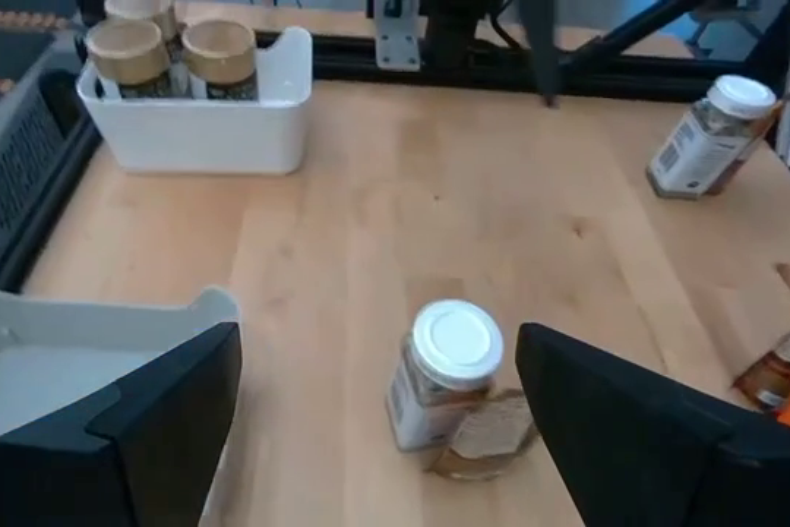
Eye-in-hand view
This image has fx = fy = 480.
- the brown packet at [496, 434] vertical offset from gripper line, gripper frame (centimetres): down by 10.5
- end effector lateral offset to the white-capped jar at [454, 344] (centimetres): right by 4.7
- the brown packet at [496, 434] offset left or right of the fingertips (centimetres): right by 7.1
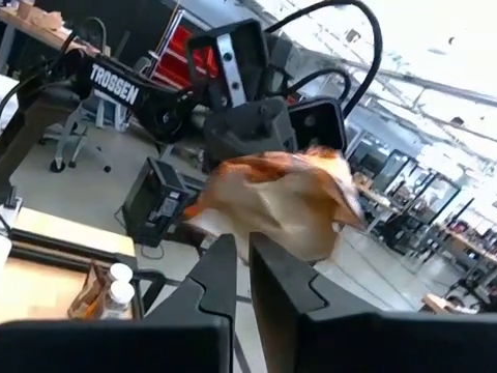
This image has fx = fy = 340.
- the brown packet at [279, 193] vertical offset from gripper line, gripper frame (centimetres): up by 0.8
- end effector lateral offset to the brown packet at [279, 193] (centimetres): right by 1.9
